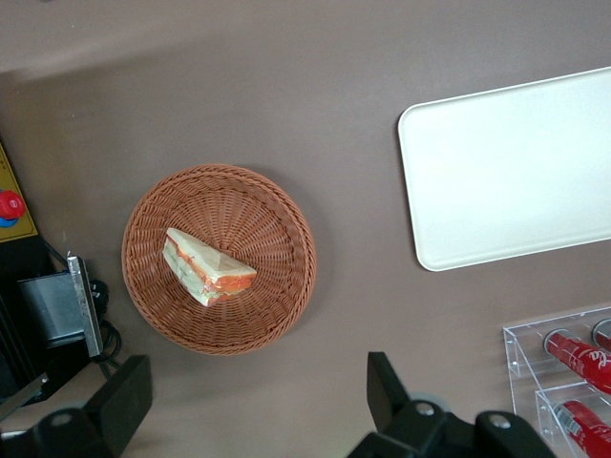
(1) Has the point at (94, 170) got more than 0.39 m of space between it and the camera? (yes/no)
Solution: yes
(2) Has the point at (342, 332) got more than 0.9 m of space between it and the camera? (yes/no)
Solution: no
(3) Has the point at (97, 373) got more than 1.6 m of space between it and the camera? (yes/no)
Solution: no
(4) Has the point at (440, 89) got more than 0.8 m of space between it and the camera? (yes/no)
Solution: no
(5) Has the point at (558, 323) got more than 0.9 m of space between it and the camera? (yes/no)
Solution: no
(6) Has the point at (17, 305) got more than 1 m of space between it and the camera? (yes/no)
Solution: no
